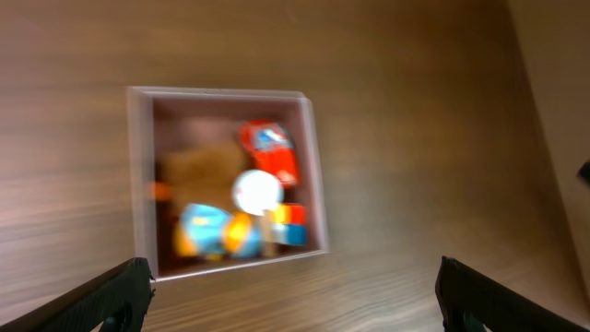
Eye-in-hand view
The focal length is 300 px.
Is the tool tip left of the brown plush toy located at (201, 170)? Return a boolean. False
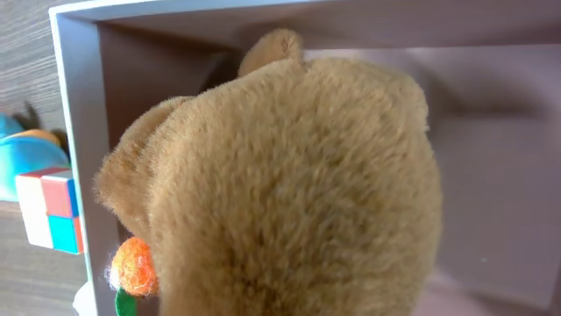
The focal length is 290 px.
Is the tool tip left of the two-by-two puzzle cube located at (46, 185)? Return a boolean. False
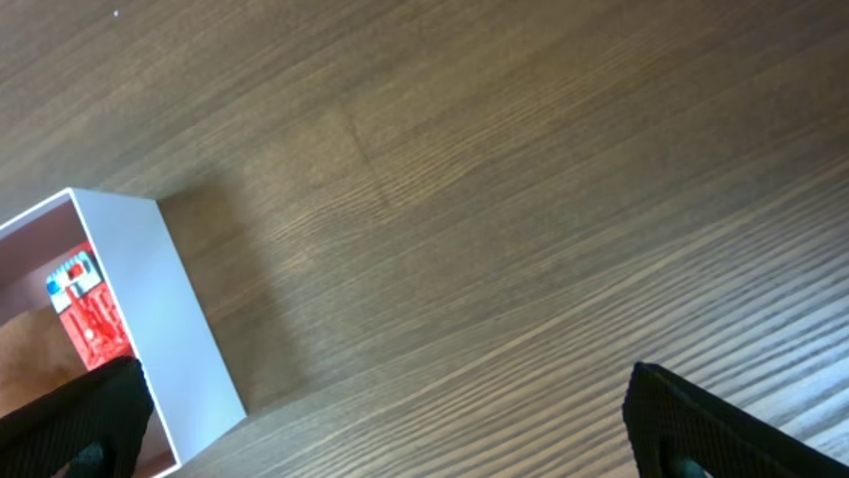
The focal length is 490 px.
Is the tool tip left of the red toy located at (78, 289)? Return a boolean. False
